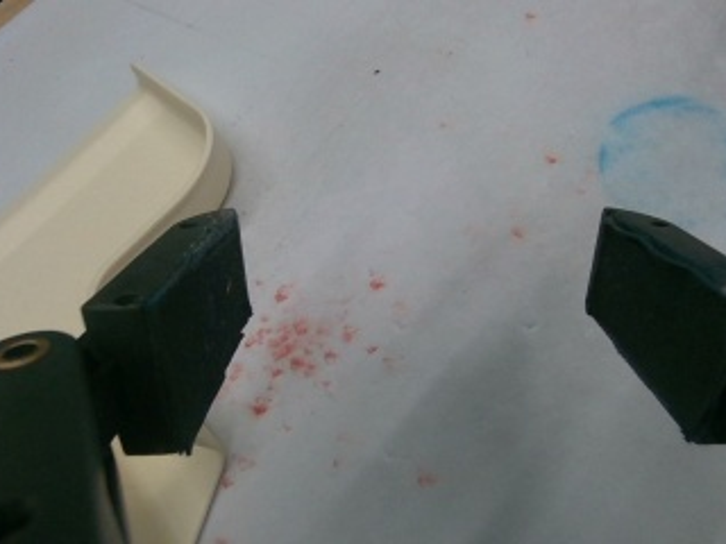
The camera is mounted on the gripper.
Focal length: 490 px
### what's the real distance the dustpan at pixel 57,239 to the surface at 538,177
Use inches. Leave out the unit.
7.5

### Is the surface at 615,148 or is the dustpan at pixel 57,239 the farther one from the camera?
dustpan at pixel 57,239

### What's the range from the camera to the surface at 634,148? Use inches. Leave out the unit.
5.8

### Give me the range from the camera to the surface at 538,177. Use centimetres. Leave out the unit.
15.3

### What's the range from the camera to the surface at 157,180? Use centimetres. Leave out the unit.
20.8

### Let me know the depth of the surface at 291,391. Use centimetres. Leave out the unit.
14.7

